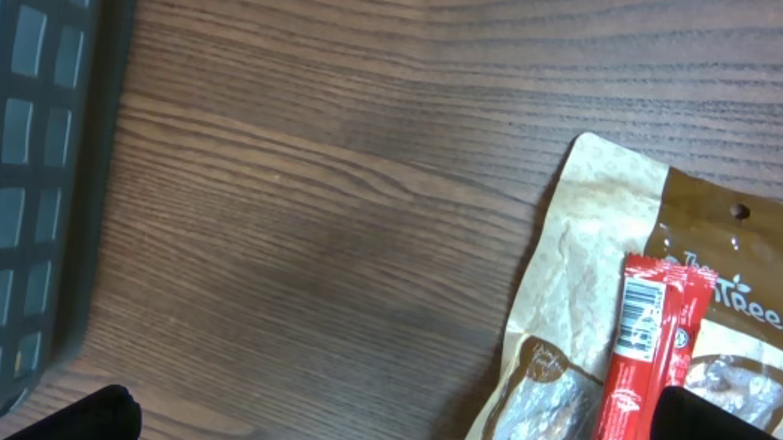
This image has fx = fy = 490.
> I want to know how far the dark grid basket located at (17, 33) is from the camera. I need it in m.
The camera sees the dark grid basket located at (17, 33) at a depth of 0.185 m.
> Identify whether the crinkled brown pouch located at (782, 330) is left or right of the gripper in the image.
Aligning the TCP with the crinkled brown pouch located at (782, 330) requires a shift to the right.
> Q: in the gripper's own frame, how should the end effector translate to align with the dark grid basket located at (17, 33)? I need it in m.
Aligning the claw with the dark grid basket located at (17, 33) in the tool frame takes 0.142 m left and 0.063 m up.
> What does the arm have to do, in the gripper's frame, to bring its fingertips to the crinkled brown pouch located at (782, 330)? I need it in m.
In the end effector's own frame, reaching the crinkled brown pouch located at (782, 330) takes a move of 0.168 m right, 0.051 m down and 0.097 m forward.
